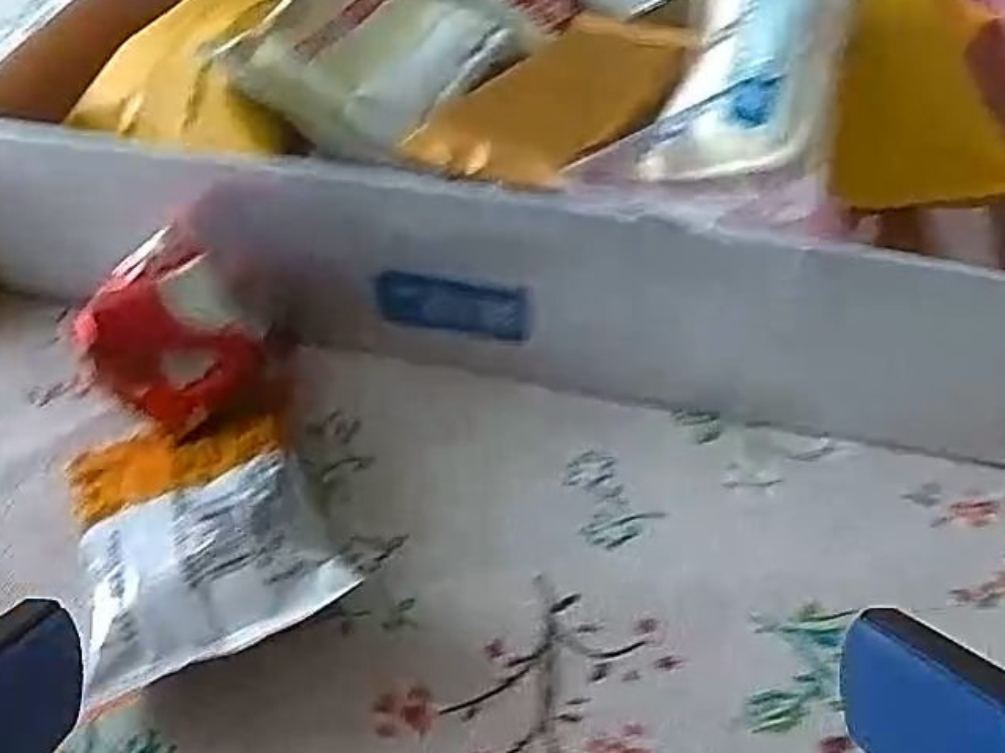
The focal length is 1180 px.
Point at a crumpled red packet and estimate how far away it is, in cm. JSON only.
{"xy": [169, 334], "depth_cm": 21.1}
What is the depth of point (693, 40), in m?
0.287
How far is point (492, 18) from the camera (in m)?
0.298
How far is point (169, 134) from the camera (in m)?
0.259
